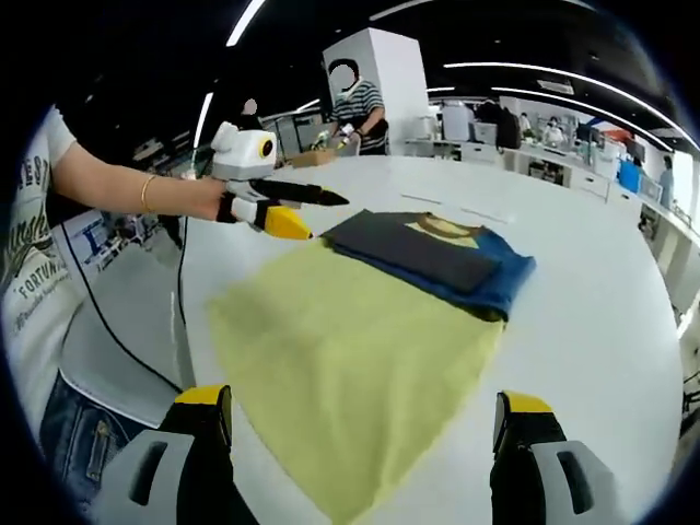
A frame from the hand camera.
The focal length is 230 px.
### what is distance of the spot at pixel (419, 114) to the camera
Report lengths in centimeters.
258.5

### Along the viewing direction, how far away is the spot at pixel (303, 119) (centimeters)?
437.1

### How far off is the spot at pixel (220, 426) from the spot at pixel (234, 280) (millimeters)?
356

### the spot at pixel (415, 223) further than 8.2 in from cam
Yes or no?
Yes.

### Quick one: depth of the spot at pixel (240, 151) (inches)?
8.2

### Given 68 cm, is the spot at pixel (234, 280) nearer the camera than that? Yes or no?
Yes.

